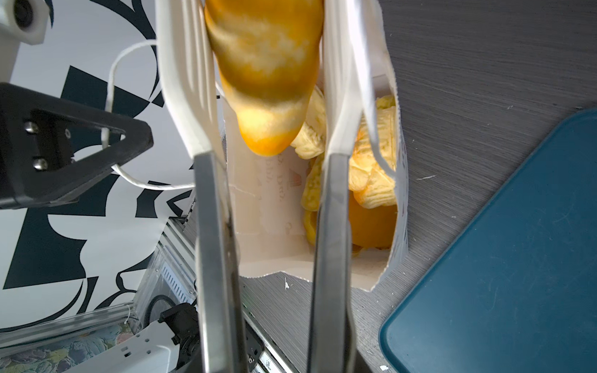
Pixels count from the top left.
(1) Out of the surface at (33, 266) and the long golden loaf at (266, 71), which one is the farther away?
a) the surface at (33, 266)
b) the long golden loaf at (266, 71)
Solution: a
(2) Out of the surface at (558, 20) and the surface at (342, 135), which one is the farther away?
a) the surface at (558, 20)
b) the surface at (342, 135)
Solution: a
(3) Out of the teal tray at (545, 275) and the surface at (70, 3), which one is the farther away?
a) the teal tray at (545, 275)
b) the surface at (70, 3)
Solution: b
(4) Find the distance between the teal tray at (545, 275) and the long golden loaf at (266, 71).
a) 0.795 m
b) 0.376 m
c) 1.682 m
Solution: b
(5) Checking: how far is the surface at (33, 266) from the surface at (70, 3)?
a) 0.757 m
b) 0.291 m
c) 0.470 m
Solution: c
